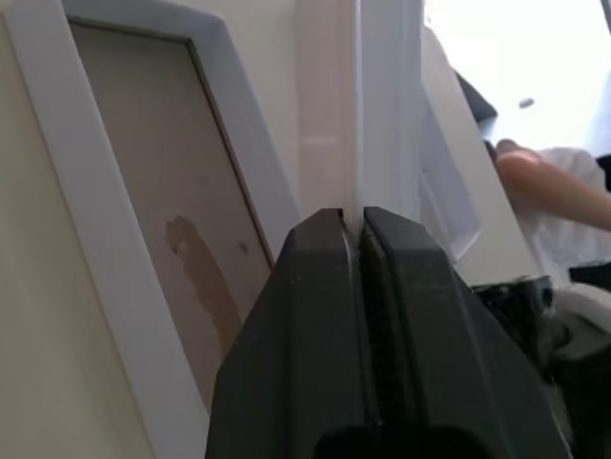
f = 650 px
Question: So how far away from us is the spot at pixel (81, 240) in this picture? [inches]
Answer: Maybe 7.1 inches.

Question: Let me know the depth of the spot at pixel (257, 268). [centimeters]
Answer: Somewhere near 25.0 centimeters.

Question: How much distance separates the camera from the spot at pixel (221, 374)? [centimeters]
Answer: Depth: 6.8 centimeters.

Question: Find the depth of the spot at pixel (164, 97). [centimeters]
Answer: The spot at pixel (164, 97) sits about 23.7 centimeters away.

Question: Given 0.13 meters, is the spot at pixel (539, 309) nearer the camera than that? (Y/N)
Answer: N

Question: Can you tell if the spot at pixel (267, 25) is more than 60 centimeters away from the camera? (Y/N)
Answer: N

